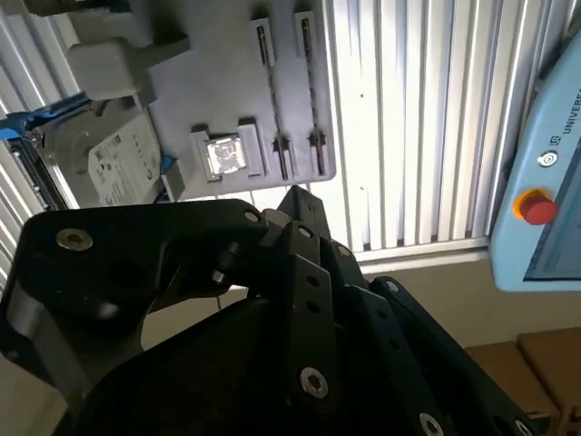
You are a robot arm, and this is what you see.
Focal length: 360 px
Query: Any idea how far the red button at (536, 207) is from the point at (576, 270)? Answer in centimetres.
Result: Roughly 14.0 cm
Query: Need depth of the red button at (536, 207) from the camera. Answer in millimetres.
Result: Roughly 345 mm
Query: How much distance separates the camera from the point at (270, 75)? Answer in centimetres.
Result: Roughly 32.3 cm
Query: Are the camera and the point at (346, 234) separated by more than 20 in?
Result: Nope
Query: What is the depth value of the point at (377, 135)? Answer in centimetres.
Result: Roughly 36.1 cm
